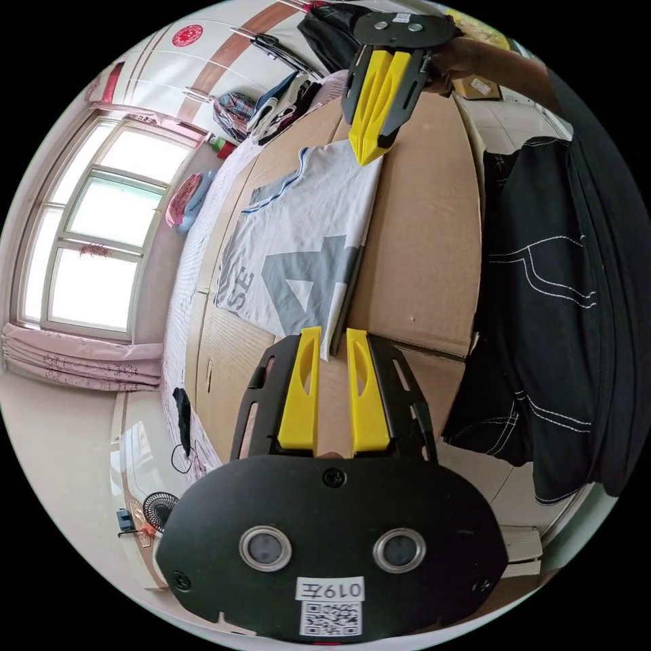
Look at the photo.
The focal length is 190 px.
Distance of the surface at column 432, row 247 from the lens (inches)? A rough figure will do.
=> 10 in.
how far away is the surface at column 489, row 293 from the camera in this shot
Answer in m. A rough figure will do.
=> 0.20 m.
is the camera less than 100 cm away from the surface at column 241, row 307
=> Yes.
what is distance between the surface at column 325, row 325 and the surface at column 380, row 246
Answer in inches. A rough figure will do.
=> 7 in.
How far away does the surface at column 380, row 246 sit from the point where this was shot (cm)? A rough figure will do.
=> 30 cm.
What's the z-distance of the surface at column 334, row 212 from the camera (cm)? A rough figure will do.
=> 35 cm.
